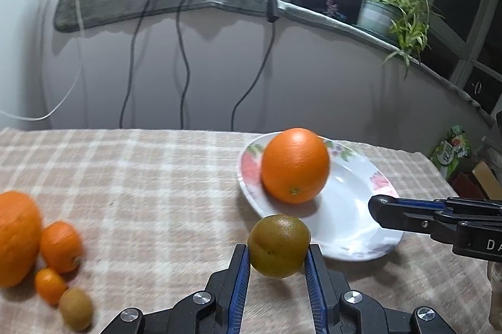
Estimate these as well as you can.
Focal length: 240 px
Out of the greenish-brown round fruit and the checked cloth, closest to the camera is the greenish-brown round fruit.
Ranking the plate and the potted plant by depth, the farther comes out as the potted plant.
